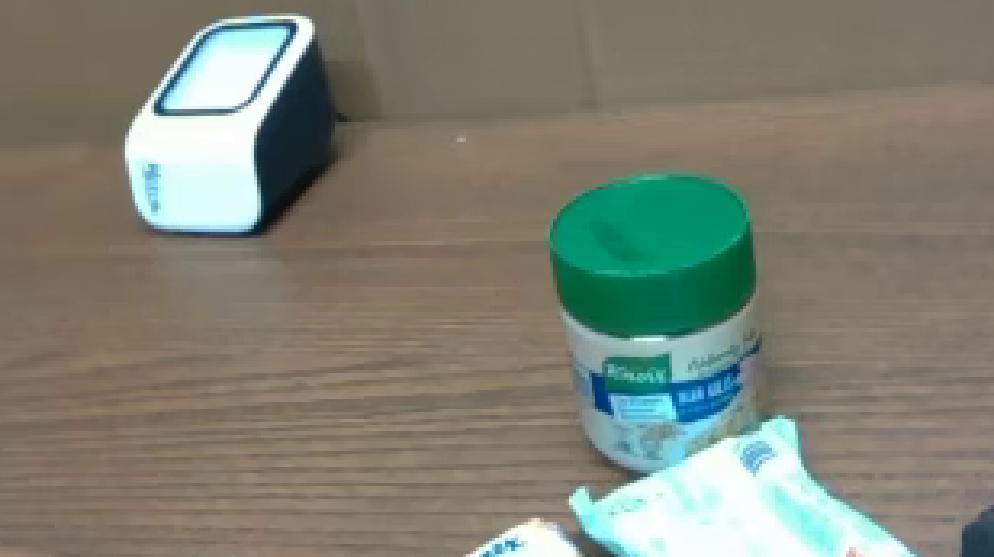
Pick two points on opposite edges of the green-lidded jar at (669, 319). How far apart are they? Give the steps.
Physical size ≈ 5.9 cm
Endpoints: (569, 334), (754, 307)
Size in pixels = √((754 - 569)² + (334 - 307)²) = 187 px
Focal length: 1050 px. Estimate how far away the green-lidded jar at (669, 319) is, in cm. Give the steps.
Depth = focal length · physical size / size in pixels = 1050 · 5.9 / 187 = 33.1 cm
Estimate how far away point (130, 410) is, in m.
0.452
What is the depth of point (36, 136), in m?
0.826
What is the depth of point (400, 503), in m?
0.367
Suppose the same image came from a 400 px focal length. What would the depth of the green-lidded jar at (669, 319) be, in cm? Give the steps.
Depth = focal length · physical size / size in pixels = 400 · 5.9 / 187 = 12.6 cm
